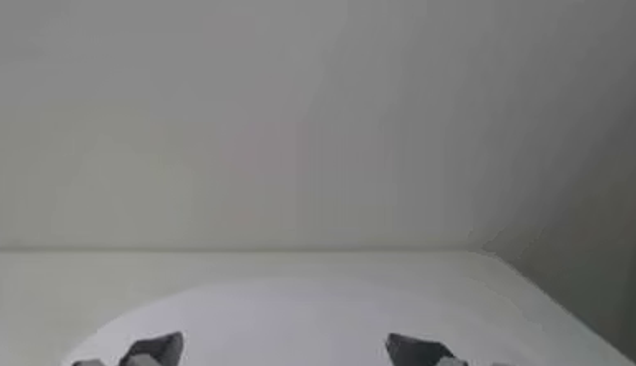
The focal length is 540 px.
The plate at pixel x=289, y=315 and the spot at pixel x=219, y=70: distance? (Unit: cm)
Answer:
30.0 cm.
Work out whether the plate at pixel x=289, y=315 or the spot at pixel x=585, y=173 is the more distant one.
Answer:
The spot at pixel x=585, y=173.
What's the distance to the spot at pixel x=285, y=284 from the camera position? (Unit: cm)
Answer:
46.8 cm.
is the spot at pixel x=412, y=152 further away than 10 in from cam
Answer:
Yep.
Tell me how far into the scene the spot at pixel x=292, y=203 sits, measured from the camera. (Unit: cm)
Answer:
64.9 cm.
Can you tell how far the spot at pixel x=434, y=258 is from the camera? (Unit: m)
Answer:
0.658 m.
